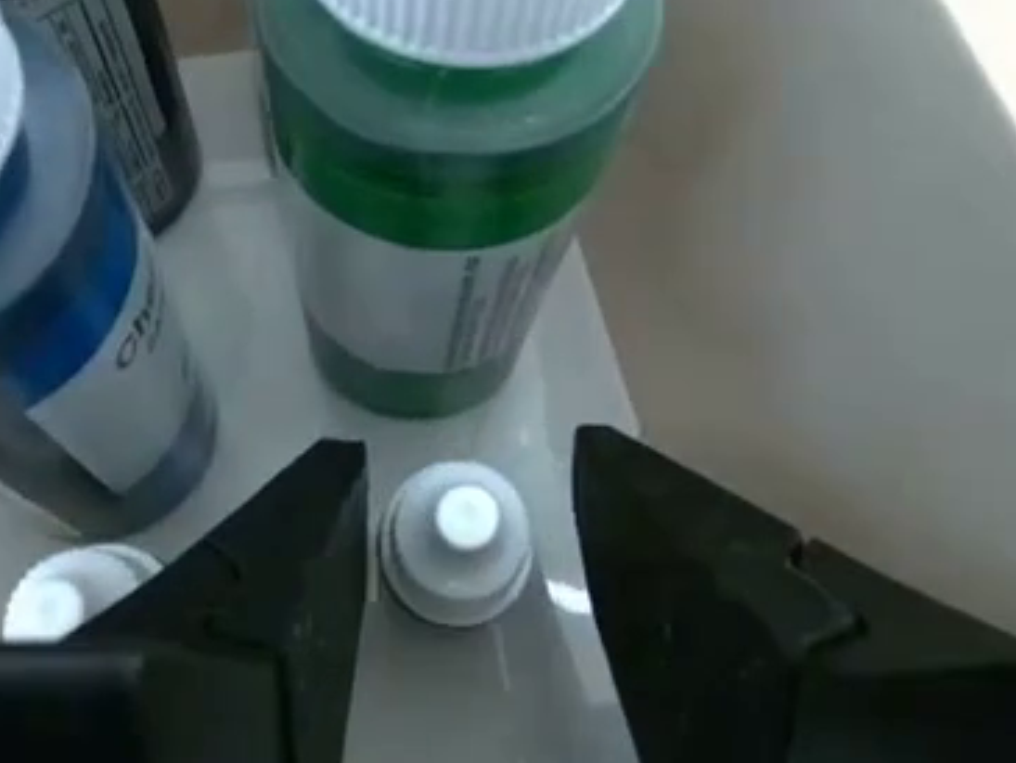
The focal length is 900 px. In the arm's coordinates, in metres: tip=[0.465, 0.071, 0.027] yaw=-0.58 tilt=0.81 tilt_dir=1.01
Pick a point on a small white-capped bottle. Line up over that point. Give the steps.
Small white-capped bottle: pixel (460, 549)
Going straight down, the gripper lands at: (471, 464)
Offset right in the image ≈ -0.002 m
Offset up in the image ≈ -0.011 m
Image right, in the arm's axes = (cos(yaw), sin(yaw)) = (cos(-0.58), sin(-0.58)) = (0.836, -0.548)
Image up, in the arm's axes = (-sin(yaw), cos(yaw)) = (0.548, 0.836)
Move = offset right × image right + offset up × image up = -0.002 × (0.836, -0.548) + (-0.011) × (0.548, 0.836) = (-0.008, -0.008) m
Goal = tip + move = (0.465, 0.071) + (-0.008, -0.008) = (0.457, 0.063) m
Length of the move = √((-0.008)² + (-0.008)²) = 0.011 m
Lined up already (within 0.02 m)? 0.011 < 0.02, so yes
